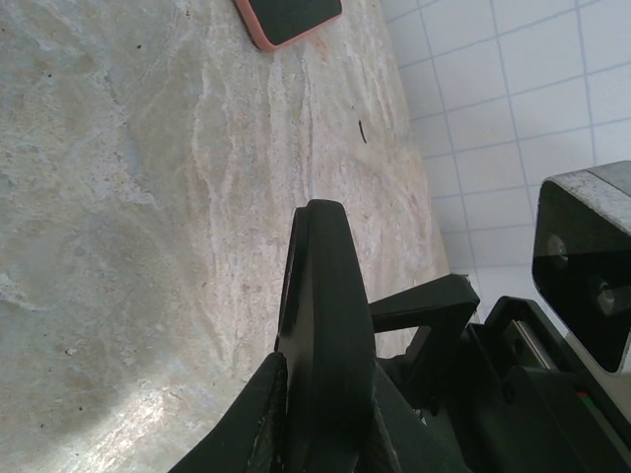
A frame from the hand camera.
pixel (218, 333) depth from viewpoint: 25.4cm
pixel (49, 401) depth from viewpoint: 17.7cm
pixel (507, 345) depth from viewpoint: 15.4cm
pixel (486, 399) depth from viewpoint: 14.4cm
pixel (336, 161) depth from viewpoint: 37.9cm
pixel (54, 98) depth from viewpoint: 18.7cm
